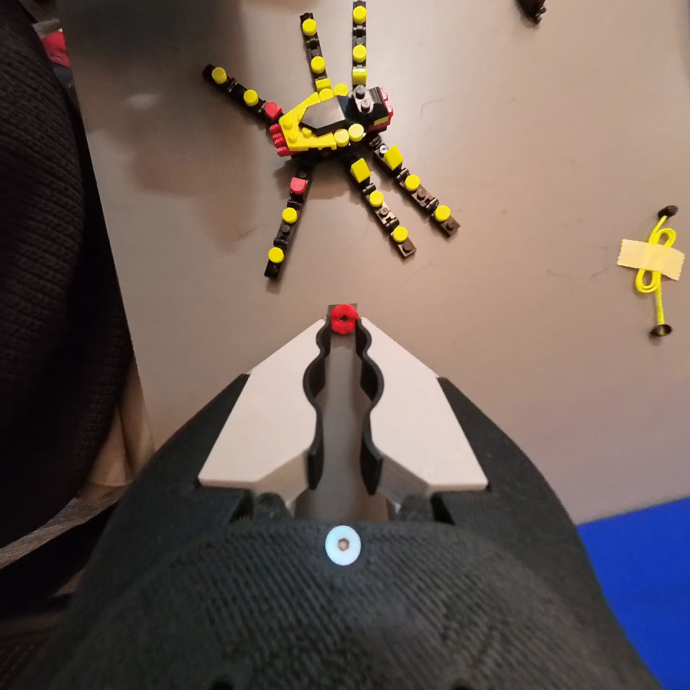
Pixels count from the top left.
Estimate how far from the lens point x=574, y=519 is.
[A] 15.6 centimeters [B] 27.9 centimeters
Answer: A
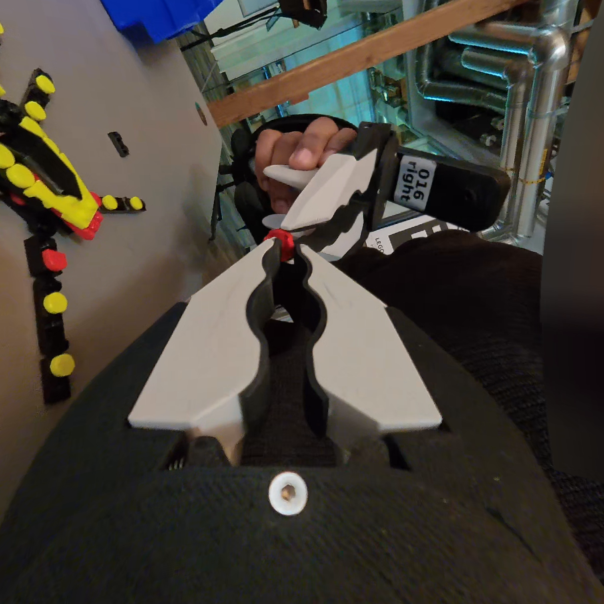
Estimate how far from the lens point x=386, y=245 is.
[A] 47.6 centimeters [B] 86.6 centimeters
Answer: B
